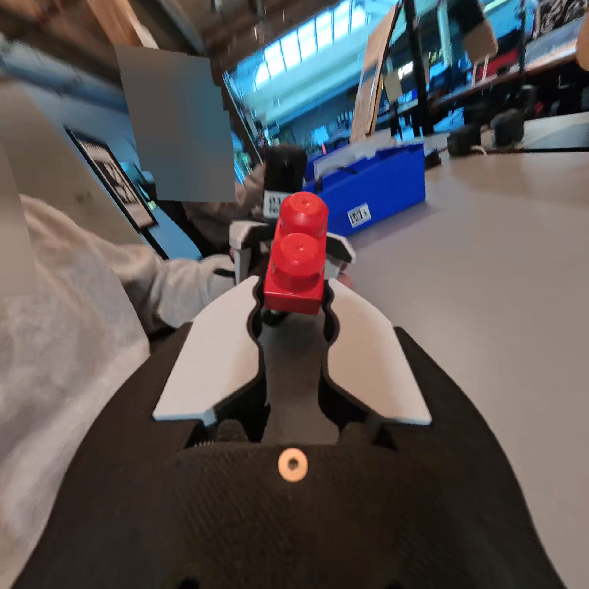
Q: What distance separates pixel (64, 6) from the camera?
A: 2.481 m
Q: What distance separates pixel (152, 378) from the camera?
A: 0.072 m
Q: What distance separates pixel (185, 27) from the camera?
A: 3.816 m
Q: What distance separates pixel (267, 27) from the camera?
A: 4.677 m
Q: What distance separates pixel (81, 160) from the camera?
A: 3.375 m
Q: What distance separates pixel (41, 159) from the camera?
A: 3.210 m
